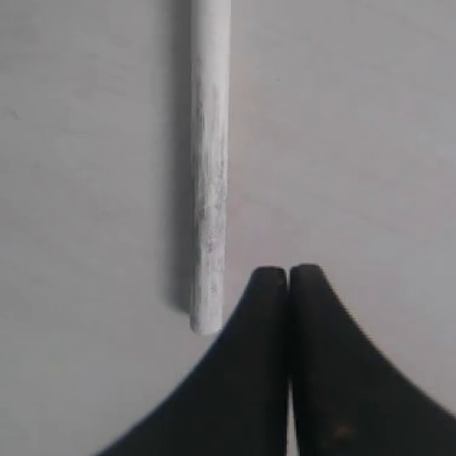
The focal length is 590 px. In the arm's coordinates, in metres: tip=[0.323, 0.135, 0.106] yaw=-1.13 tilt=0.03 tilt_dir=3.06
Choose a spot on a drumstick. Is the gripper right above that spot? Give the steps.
Drumstick: at (206, 154)
Where the gripper would land: (284, 118)
Gap right in the image ≈ -0.029 m
Gap up in the image ≈ -0.012 m
Image right, in the arm's axes = (cos(yaw), sin(yaw)) = (cos(-1.13), sin(-1.13)) = (0.427, -0.904)
Image up, in the arm's axes = (-sin(yaw), cos(yaw)) = (0.904, 0.427)
Move = gap right * image right + gap up * image up = -0.029 * (0.427, -0.904) + (-0.012) * (0.904, 0.427) = (-0.023, 0.021) m
New position = tip + move = (0.323, 0.135) + (-0.023, 0.021) = (0.300, 0.156) m
Length of the move = sqrt((-0.023)^2 + 0.021^2) = 0.031 m
Lined up (within 0.02 m)? 0.031 >= 0.02, so no
